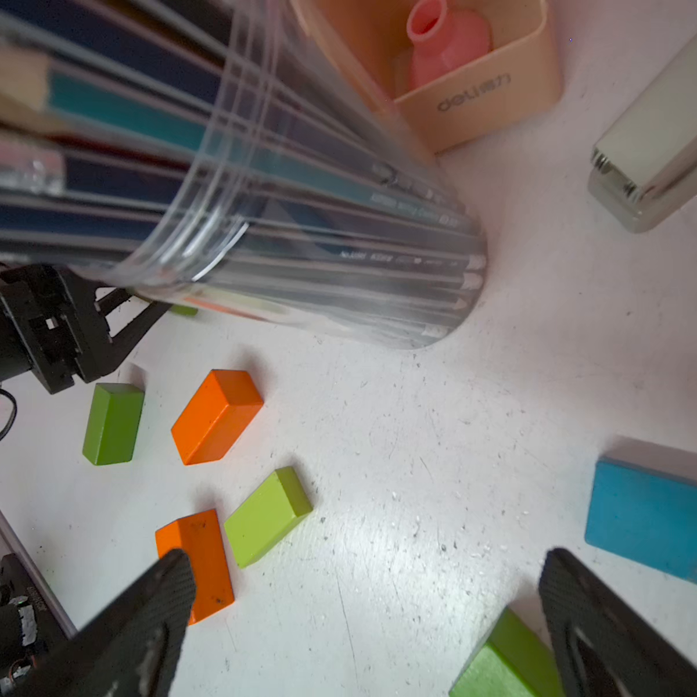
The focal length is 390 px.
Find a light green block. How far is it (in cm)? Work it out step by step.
Position in the image: (271, 512)
Edge pixels: (247, 498), (283, 536)
Apparent size = sqrt((283 - 247)^2 + (536 - 498)^2) = 52 px
Physical size: about 3.3 cm
Depth = focal length * physical size / apparent size = 390 * 3.3 / 52 = 24.8 cm
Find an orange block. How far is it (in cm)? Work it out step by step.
Position in the image: (225, 402)
Edge pixels: (190, 399), (238, 436)
Apparent size = sqrt((238 - 190)^2 + (436 - 399)^2) = 61 px
Physical size: about 3.9 cm
Depth = focal length * physical size / apparent size = 390 * 3.9 / 61 = 24.9 cm
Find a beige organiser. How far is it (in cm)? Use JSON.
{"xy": [507, 85], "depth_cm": 16.3}
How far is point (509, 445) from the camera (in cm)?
17.9
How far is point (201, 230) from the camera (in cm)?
8.3
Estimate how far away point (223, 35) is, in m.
0.069
